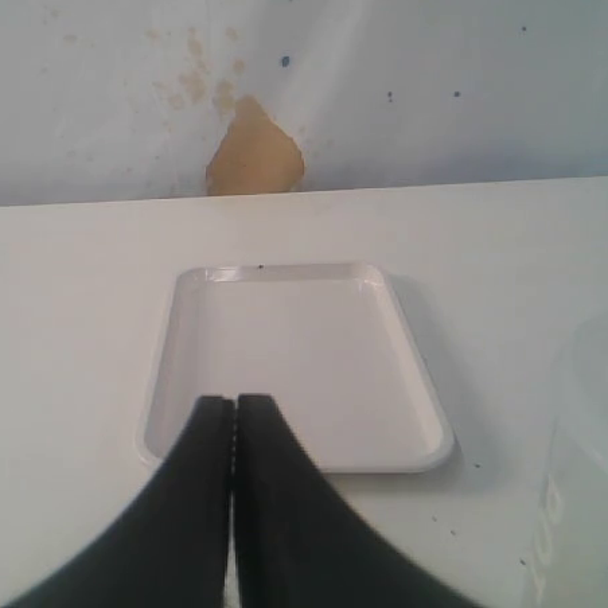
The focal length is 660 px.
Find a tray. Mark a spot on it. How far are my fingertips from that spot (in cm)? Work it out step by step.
Where the fingertips would meet: at (231, 431), depth ≈ 12.0 cm
Tray: at (315, 338), depth ≈ 47.5 cm
Ahead = object depth − fingertip depth = 47.5 − 12.0 = 35.5 cm
Right of the fingertips ≈ 6.5 cm
Down from the fingertips ≈ 2.8 cm
Distance = √(ahead² + right² + down²) = √(35.5² + 6.5² + 2.8²) = 36.2 cm
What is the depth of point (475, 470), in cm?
36.0
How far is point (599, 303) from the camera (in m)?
0.493
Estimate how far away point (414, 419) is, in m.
0.398
